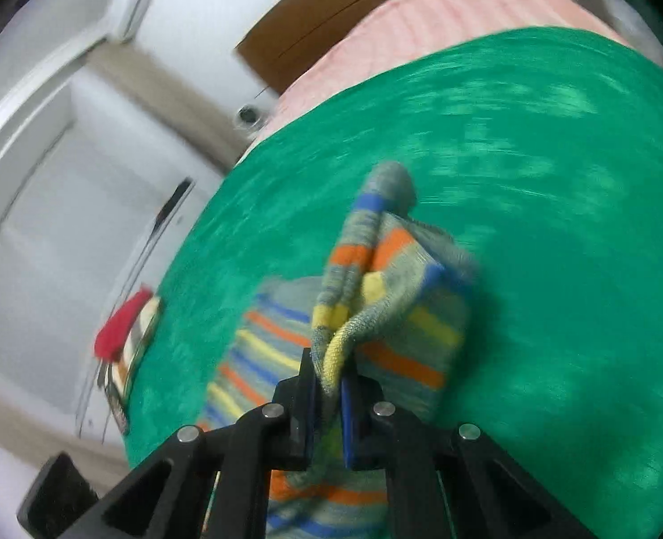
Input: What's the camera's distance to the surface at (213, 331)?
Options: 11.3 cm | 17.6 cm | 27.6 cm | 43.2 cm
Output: 43.2 cm
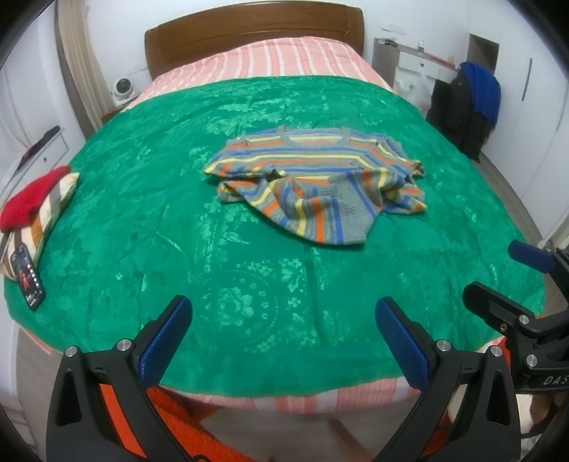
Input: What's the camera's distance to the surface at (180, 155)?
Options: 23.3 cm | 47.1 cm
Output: 47.1 cm
